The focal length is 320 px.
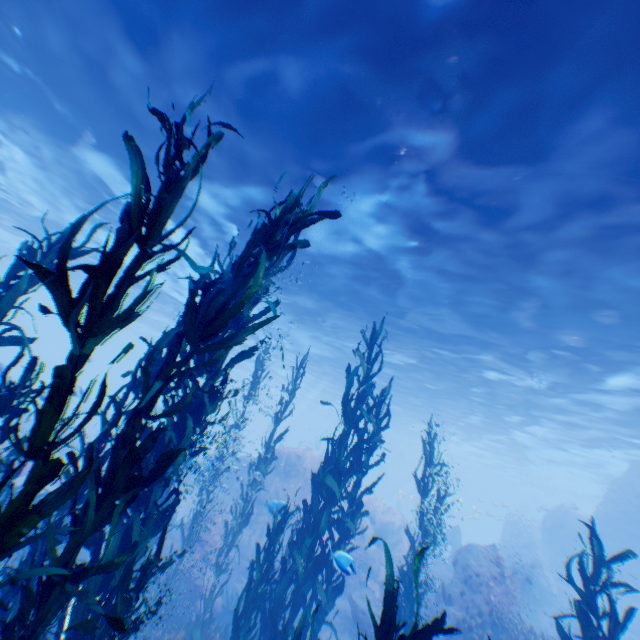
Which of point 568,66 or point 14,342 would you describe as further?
point 568,66

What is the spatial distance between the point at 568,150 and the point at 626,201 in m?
1.93

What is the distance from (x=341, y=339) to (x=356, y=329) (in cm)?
272

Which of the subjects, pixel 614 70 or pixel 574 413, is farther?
pixel 574 413

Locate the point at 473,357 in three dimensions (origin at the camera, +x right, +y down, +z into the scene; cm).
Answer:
(810, 198, 1689)

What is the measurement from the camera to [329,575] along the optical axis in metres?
6.78

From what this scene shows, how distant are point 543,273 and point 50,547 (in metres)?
11.9

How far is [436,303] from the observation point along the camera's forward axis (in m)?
13.4

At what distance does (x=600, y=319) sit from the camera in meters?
10.7

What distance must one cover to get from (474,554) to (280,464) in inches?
400

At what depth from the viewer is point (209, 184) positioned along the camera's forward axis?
1139cm

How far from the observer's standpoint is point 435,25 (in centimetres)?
543

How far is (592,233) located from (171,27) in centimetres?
1089

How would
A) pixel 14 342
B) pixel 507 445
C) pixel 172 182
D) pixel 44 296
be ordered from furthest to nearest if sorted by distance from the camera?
pixel 44 296 > pixel 507 445 > pixel 14 342 > pixel 172 182

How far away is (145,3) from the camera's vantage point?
6695mm

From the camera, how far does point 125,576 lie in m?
2.98

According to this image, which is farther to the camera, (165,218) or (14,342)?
(14,342)

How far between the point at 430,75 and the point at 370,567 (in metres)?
7.77

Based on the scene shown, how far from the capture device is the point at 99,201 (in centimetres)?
1547

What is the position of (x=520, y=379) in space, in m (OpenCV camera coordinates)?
(10.89, 3.23, 17.38)

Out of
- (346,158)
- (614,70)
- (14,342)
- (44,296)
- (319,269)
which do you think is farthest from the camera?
(44,296)

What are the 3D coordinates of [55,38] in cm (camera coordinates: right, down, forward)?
(-677, -720, 819)

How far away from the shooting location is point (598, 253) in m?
8.42
